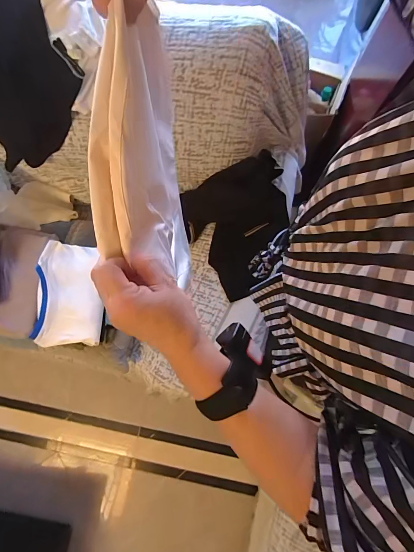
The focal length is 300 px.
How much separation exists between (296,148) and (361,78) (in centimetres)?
69.3

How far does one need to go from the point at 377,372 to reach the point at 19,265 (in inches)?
35.96

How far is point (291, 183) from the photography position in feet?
3.237

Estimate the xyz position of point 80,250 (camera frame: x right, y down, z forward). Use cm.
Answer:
(-34.2, -6.8, 81.2)

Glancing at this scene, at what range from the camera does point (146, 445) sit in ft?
4.215

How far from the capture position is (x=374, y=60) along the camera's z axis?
4.204ft

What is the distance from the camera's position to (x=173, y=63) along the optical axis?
0.696 metres

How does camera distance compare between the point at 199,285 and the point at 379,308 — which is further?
the point at 199,285

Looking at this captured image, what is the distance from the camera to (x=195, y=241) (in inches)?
36.26

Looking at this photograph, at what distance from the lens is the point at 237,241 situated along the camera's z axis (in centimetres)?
89.3

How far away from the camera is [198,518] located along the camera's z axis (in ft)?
3.975

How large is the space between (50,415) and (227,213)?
3.861ft

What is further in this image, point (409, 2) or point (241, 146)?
point (241, 146)

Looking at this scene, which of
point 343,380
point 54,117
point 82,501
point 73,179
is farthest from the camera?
point 82,501

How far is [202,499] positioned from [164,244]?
1291mm

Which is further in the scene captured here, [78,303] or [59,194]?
[59,194]

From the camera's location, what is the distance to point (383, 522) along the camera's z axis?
21.8cm

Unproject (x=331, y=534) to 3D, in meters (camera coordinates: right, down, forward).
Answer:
(0.098, 0.203, 0.236)

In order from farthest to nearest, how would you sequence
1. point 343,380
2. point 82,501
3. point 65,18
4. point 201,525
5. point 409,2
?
point 82,501 > point 201,525 > point 65,18 > point 409,2 > point 343,380

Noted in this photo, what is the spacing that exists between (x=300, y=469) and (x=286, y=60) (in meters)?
0.909

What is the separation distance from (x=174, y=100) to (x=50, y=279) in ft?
1.802

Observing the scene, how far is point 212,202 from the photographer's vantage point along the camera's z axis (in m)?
0.877

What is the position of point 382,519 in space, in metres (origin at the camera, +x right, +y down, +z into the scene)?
(0.128, 0.178, 0.218)
